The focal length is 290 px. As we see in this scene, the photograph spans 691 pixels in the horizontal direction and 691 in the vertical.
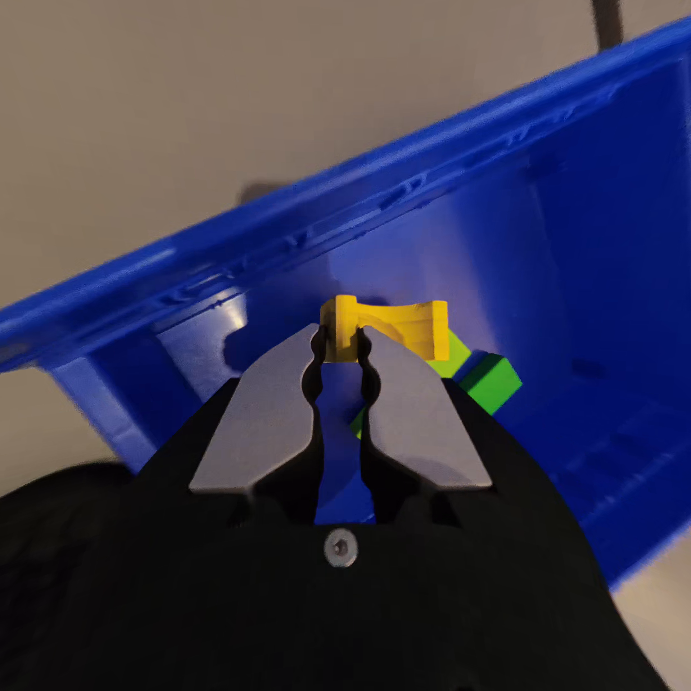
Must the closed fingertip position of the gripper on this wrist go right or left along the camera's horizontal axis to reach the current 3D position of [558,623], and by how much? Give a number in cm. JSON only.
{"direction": "right", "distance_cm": 3.2}

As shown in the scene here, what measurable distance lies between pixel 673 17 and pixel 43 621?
1.800 ft

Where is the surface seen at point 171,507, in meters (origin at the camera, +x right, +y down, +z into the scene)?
(-0.036, 0.033, 0.060)

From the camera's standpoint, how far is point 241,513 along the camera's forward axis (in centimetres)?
6.2

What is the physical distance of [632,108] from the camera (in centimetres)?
14.4

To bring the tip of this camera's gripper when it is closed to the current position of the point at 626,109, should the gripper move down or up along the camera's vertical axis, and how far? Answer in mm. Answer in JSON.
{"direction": "up", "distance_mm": 112}

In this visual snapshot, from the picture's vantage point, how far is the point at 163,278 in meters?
0.07

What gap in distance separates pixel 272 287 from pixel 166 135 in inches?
3.48

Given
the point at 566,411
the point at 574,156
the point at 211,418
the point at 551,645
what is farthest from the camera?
the point at 566,411

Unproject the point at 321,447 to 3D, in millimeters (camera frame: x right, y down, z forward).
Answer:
(-7, 28, 79)

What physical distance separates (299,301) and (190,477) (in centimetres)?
12.2

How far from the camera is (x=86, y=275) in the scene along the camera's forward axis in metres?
0.06

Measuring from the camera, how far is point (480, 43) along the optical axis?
177mm

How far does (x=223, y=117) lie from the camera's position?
0.15 meters

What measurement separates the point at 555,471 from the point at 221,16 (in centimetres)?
31.9

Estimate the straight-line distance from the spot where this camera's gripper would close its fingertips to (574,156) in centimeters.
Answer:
17.8

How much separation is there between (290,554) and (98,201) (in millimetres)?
180

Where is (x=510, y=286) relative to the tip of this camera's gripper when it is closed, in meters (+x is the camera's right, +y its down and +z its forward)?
(0.122, -0.036, 0.066)

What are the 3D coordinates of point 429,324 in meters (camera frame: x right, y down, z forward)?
(0.042, -0.010, 0.143)

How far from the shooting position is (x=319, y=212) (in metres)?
0.09

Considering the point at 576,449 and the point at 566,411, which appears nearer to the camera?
the point at 576,449

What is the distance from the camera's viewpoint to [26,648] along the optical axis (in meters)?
0.15

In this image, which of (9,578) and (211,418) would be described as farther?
(9,578)

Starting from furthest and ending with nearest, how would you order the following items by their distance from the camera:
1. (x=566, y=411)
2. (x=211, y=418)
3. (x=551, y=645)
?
(x=566, y=411), (x=211, y=418), (x=551, y=645)

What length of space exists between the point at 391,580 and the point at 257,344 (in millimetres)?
144

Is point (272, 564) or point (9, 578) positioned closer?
point (272, 564)

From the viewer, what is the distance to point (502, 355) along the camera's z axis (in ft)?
0.73
